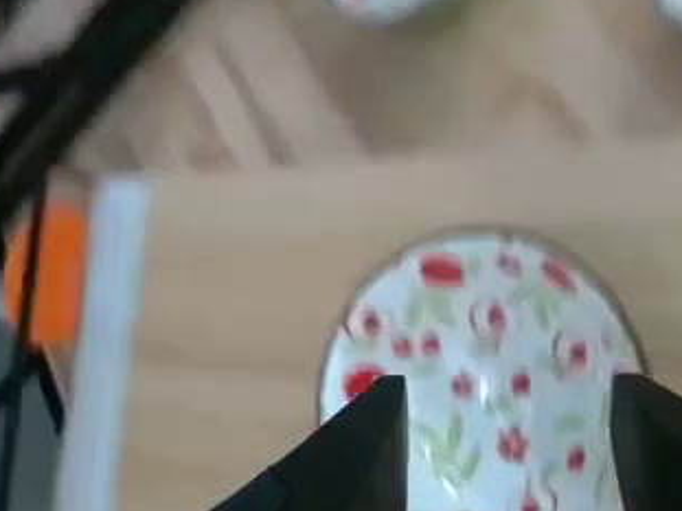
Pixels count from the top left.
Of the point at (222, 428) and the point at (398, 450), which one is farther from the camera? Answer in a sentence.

Measured from the camera, the farther of the point at (398, 450) and the point at (222, 428) is the point at (222, 428).

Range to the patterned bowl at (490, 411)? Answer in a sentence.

The picture puts the patterned bowl at (490, 411) at a depth of 0.242 metres.

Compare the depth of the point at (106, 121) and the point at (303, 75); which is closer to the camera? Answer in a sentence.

Measured from the camera, the closer of the point at (106, 121) and the point at (303, 75) is the point at (303, 75).

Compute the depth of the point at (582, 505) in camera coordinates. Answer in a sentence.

From where the picture was taken, the point at (582, 505) is about 0.207 metres away.

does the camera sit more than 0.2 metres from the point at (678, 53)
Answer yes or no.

yes

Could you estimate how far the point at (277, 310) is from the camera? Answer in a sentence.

The point at (277, 310) sits 0.355 metres from the camera.

